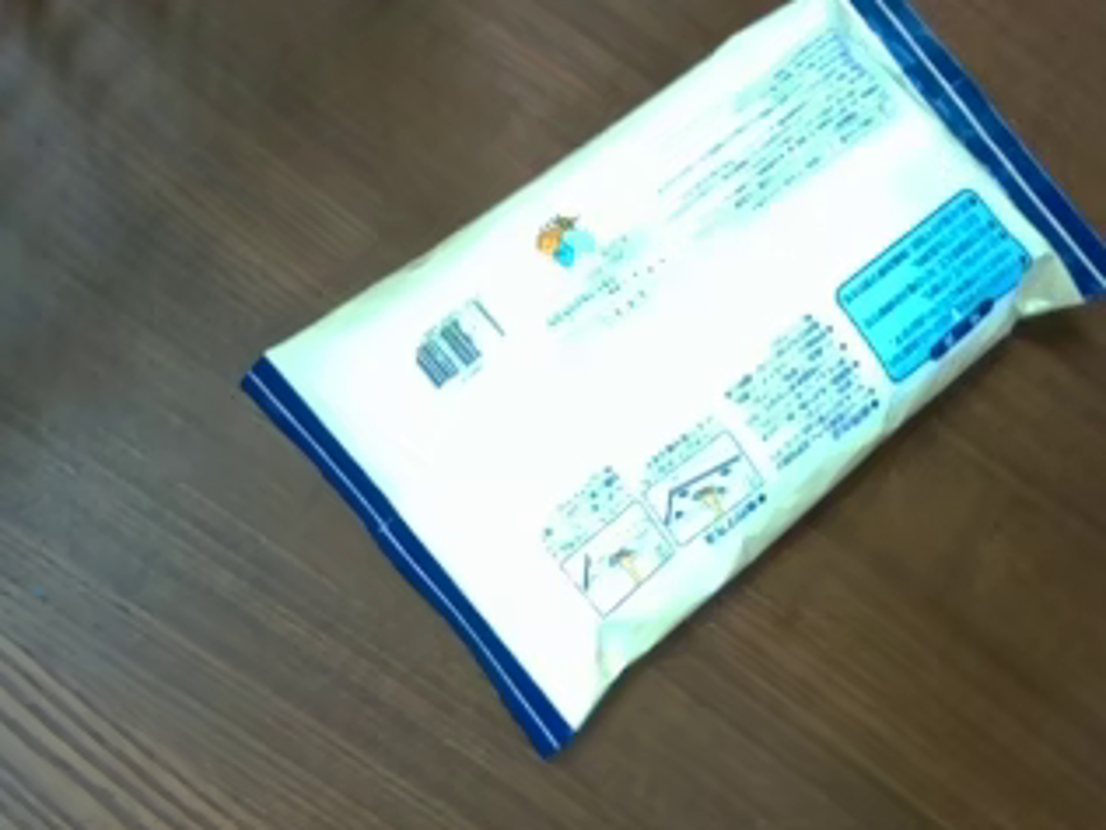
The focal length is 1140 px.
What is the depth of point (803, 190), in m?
0.338
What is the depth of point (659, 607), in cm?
32.5
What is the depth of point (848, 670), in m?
0.347
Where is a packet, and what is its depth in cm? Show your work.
Position in the image: (596, 397)
Endpoints: (397, 564), (978, 91)
Size in pixels = √((978 − 397)² + (564 − 91)²) = 749 px
Real size ≈ 23.1 cm
Depth = focal length × real size ÷ size in pixels = 1140 × 23.1 ÷ 749 = 35.2 cm
